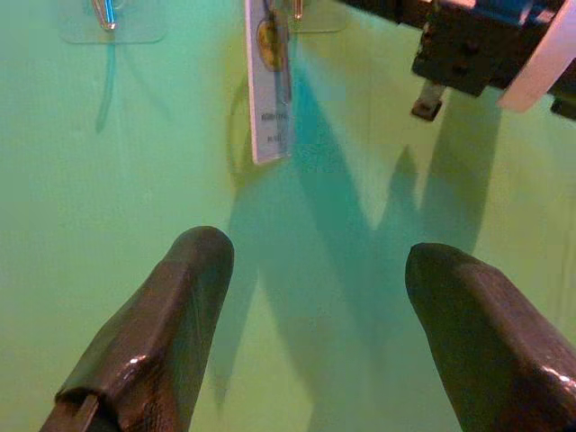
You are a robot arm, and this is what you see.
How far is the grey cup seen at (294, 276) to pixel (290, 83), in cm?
can't see any grey cup
